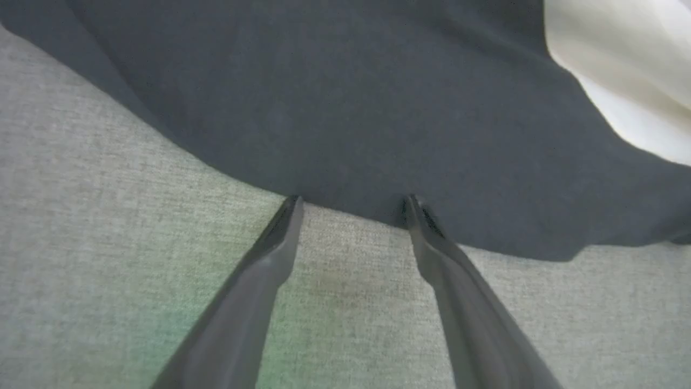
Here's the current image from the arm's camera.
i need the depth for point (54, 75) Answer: The depth of point (54, 75) is 3.9 inches.
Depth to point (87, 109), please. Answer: Measured from the camera, point (87, 109) is 3.7 inches away.
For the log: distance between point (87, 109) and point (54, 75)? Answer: The actual distance between point (87, 109) and point (54, 75) is close to 1.0 inches.
